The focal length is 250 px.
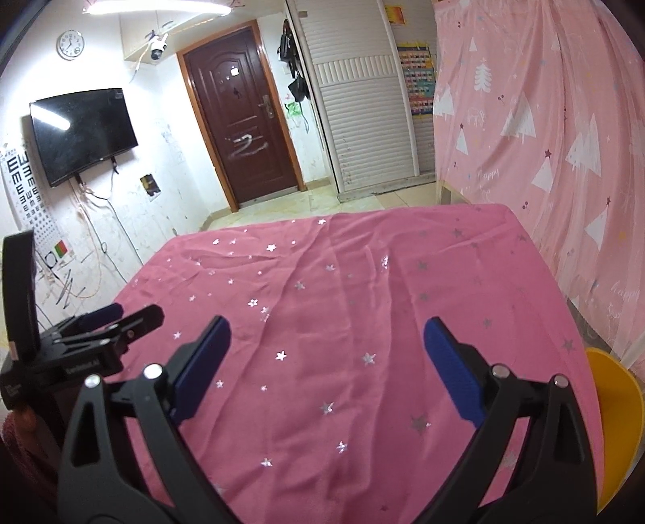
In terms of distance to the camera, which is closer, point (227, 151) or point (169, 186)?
point (169, 186)

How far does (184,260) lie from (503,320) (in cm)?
40.5

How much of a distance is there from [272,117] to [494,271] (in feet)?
8.68

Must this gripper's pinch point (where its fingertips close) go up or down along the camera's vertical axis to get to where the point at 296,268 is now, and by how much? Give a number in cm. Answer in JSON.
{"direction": "up", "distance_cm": 2.2}

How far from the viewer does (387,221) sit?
0.942ft

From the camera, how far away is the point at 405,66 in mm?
1583

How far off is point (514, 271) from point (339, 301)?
0.16 metres

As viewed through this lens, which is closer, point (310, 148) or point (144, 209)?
point (144, 209)

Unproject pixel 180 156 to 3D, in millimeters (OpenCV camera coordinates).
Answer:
(-1592, -1053, 2199)

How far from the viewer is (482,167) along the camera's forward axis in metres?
1.07

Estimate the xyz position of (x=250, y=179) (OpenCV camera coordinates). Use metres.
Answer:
(-0.865, -0.840, 2.633)

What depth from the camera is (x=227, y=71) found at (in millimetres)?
1921

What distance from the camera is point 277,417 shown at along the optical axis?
0.13m

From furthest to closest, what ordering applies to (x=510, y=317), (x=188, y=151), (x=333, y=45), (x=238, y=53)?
(x=188, y=151)
(x=238, y=53)
(x=333, y=45)
(x=510, y=317)

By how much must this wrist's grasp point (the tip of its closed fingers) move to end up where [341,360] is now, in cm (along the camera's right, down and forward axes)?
(0.8, 3.5, 2.8)

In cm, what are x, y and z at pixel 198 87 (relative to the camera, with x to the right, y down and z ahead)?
(-138.3, -178.2, 194.4)

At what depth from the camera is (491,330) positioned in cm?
14.2

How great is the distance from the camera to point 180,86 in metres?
1.84

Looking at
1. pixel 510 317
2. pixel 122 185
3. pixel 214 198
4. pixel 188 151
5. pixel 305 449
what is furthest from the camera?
pixel 214 198

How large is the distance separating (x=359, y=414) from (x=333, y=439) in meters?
0.02

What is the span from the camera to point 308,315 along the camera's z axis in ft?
0.66

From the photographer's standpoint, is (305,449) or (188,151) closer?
(305,449)

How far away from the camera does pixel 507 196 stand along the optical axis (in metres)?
0.94

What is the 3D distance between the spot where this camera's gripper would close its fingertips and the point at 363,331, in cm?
5.5

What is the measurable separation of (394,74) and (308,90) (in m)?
0.72

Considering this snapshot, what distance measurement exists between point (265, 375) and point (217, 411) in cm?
4.6

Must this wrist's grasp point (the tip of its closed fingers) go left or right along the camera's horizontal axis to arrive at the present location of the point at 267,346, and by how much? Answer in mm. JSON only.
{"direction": "left", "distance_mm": 48}
